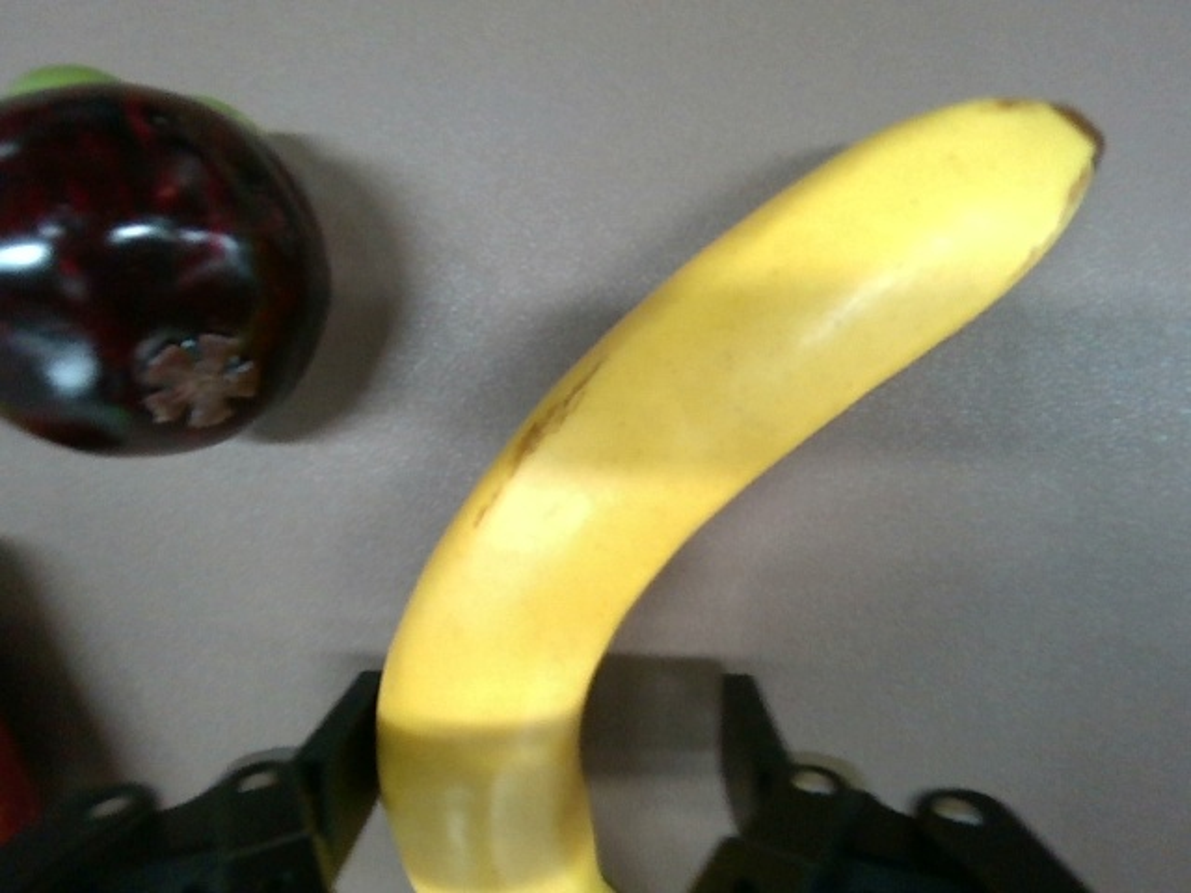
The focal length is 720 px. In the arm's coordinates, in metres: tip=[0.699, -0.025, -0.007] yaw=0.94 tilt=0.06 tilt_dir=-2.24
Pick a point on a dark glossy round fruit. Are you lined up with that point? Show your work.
Dark glossy round fruit: pixel (140, 279)
Spot straight below the gripper: (556, 727)
Gap right in the image ≈ -0.049 m
Gap up in the image ≈ 0.093 m
Image right, in the arm's axes = (cos(yaw), sin(yaw)) = (cos(0.94), sin(0.94)) = (0.590, 0.808)
Image up, in the arm's axes = (-sin(yaw), cos(yaw)) = (-0.808, 0.590)
Move = gap right × image right + gap up × image up = -0.049 × (0.590, 0.808) + 0.093 × (-0.808, 0.590) = (-0.104, 0.015) m
Goal = tip + move = (0.699, -0.025) + (-0.104, 0.015) = (0.595, -0.010) m
Length of the move = √((-0.104)² + 0.015²) = 0.105 m
Lined up (within 0.02 m)? 0.105 ≥ 0.02, so no
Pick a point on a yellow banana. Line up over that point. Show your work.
Yellow banana: pixel (745, 391)
Spot straight below the gripper: (556, 727)
Gap right in the image ≈ 0.037 m
Gap up in the image ≈ 0.075 m
Image right, in the arm's axes = (cos(yaw), sin(yaw)) = (cos(0.94), sin(0.94)) = (0.590, 0.808)
Image up, in the arm's axes = (-sin(yaw), cos(yaw)) = (-0.808, 0.590)
Move = gap right × image right + gap up × image up = 0.037 × (0.590, 0.808) + 0.075 × (-0.808, 0.590) = (-0.039, 0.074) m
Goal = tip + move = (0.699, -0.025) + (-0.039, 0.074) = (0.660, 0.049) m
Length of the move = √((-0.039)² + 0.074²) = 0.084 m
Lined up to begin with (within 0.02 m)? 0.084 ≥ 0.02, so no
